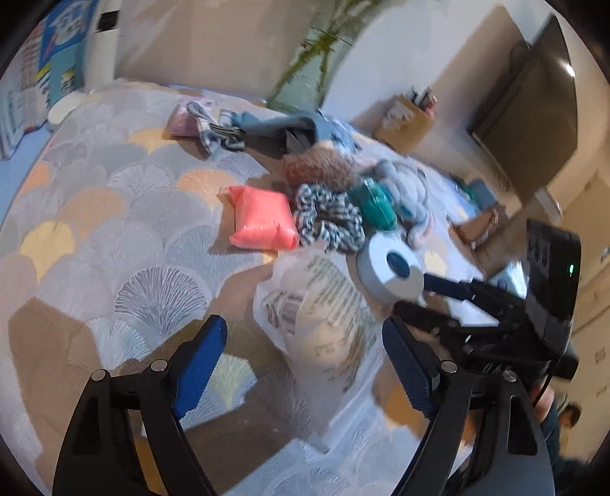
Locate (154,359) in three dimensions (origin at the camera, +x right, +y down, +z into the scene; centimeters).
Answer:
(-7.8, 5.6, 9.8)

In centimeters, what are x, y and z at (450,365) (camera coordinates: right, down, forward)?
(5.5, 4.1, 6.7)

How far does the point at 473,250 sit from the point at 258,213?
40.6cm

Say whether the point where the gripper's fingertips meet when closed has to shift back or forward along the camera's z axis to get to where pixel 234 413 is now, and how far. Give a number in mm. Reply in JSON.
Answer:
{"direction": "back", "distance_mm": 30}

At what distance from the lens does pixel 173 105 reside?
0.22m

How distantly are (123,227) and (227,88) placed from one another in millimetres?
336

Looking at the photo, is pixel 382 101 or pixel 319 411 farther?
pixel 382 101

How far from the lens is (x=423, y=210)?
258 mm

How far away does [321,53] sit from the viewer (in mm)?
260

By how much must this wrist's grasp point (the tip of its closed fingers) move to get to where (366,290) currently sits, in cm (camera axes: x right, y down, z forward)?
(5.3, -0.5, 5.5)

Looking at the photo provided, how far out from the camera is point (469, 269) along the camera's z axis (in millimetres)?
304

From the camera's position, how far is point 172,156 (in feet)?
0.58

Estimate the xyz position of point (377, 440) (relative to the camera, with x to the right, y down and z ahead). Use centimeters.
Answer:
(5.1, 12.6, 11.7)

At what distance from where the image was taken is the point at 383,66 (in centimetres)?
33.0

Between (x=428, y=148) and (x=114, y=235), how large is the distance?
2.322 feet

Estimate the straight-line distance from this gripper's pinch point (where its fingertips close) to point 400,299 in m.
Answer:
0.09

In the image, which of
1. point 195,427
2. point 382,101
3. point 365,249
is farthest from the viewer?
point 382,101

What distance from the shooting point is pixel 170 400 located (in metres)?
0.05

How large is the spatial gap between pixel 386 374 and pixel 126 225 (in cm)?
21.5

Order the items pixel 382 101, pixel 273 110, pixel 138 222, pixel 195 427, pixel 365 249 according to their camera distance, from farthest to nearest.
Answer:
pixel 382 101, pixel 273 110, pixel 365 249, pixel 138 222, pixel 195 427

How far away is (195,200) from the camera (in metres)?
0.16

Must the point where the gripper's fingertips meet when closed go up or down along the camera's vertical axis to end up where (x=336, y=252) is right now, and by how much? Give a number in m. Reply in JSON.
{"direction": "up", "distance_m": 0.037}

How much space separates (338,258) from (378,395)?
0.372ft

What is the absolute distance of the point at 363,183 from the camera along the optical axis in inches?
7.64

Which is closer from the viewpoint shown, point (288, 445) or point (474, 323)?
point (288, 445)

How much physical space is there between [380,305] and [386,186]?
0.12 metres
